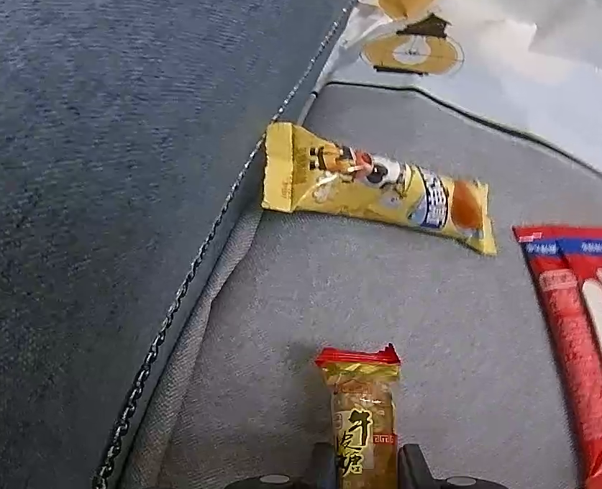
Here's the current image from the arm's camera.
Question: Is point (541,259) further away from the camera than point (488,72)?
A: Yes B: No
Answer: B

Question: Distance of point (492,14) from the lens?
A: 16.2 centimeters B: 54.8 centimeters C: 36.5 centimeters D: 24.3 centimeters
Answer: C

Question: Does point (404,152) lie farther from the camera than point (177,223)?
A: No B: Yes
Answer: B

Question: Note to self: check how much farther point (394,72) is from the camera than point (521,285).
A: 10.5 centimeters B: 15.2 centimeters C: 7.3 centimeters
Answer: C

